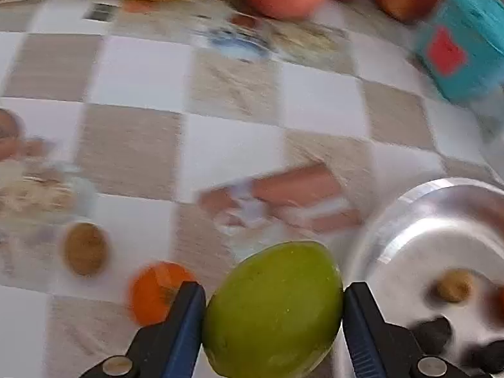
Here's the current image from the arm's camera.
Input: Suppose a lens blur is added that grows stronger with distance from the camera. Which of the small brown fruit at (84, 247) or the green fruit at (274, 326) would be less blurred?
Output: The green fruit.
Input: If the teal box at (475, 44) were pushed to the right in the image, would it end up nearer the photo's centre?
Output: No.
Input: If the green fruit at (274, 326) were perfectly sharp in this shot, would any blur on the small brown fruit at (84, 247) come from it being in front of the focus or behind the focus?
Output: Behind the focus.
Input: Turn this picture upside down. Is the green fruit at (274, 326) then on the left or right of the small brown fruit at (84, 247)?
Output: Left.
